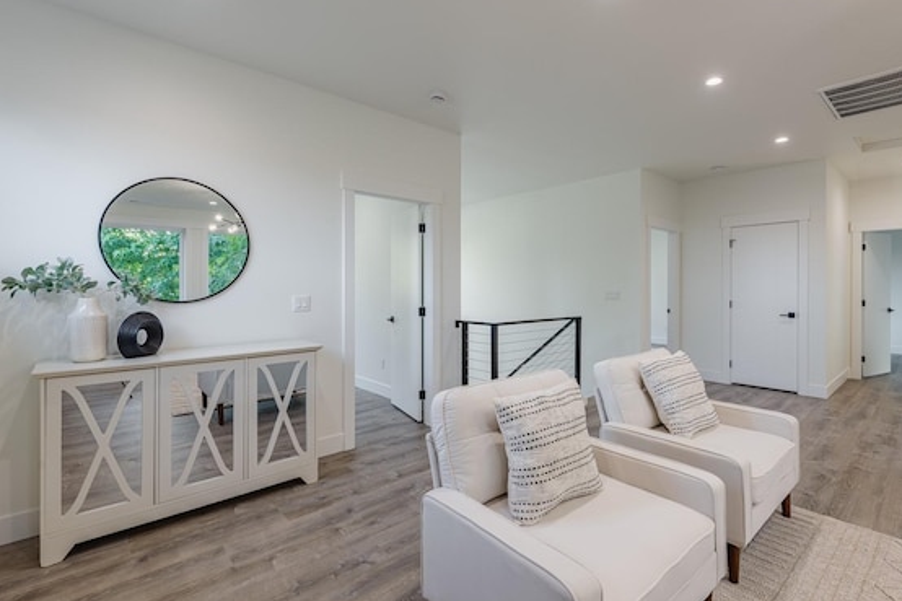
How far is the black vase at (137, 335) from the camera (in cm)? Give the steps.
Endpoints: (116, 335), (164, 335)
Real size ~ 25.3 cm
Size in pixels = 164 - 116 = 48 px
Focal length ~ 440 px
Depth = focal length * real size / size in pixels = 440 * 25.3 / 48 = 231.9 cm
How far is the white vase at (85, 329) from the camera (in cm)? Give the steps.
Endpoints: (88, 296), (88, 362)
Real size ~ 33.4 cm
Size in pixels = 362 - 296 = 66 px
Depth = focal length * real size / size in pixels = 440 * 33.4 / 66 = 222.7 cm
